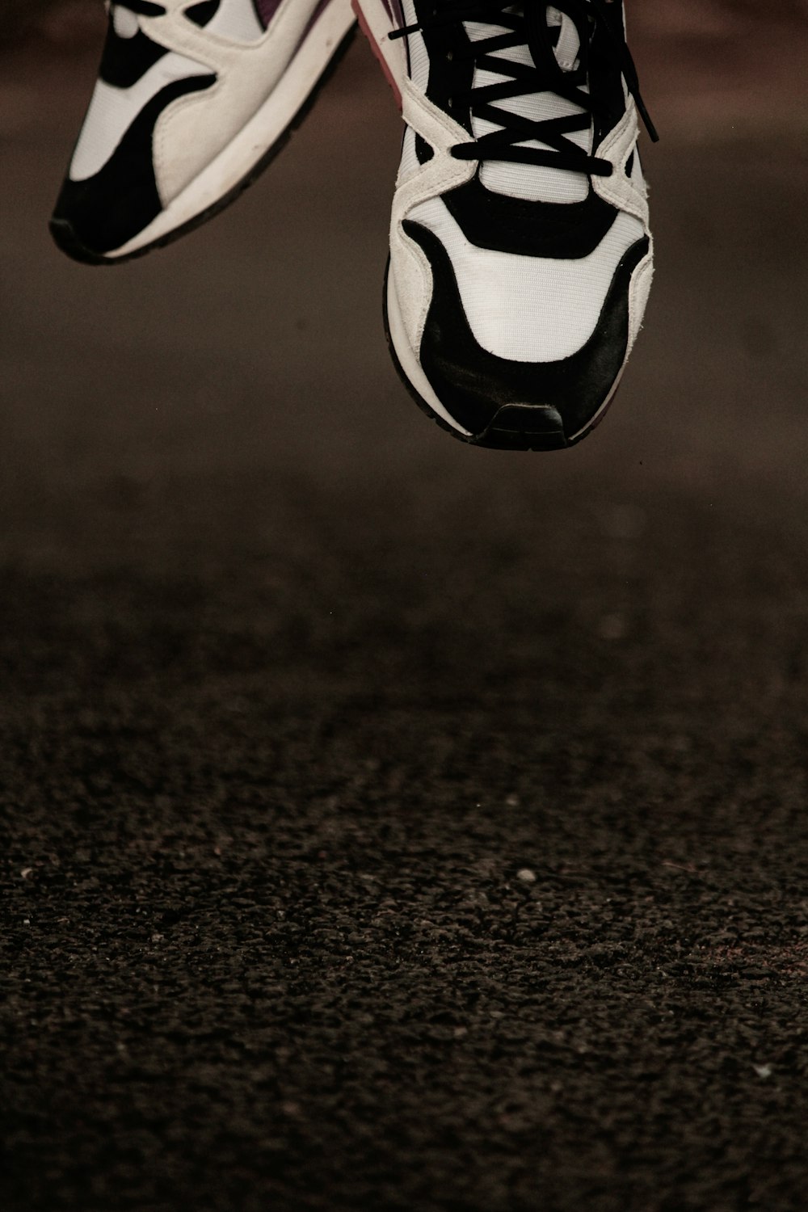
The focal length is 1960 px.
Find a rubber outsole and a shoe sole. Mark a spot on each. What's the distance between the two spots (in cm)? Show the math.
Rubber outsole: pixel (220, 204), depth ≈ 87.5 cm
Shoe sole: pixel (502, 422), depth ≈ 74.5 cm
Gap across the image ≈ 16.2 cm
Depth gap = 87.5 - 74.5 = 13.0 cm
Total distance = sqrt(gap across the image^2 + depth gap^2) = sqrt(16.2^2 + 13.0^2) = 20.8 cm
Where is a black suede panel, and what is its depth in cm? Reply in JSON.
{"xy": [515, 380], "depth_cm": 74.2}
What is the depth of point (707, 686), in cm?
97.9
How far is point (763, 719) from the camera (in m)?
0.936
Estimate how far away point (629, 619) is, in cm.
106.9
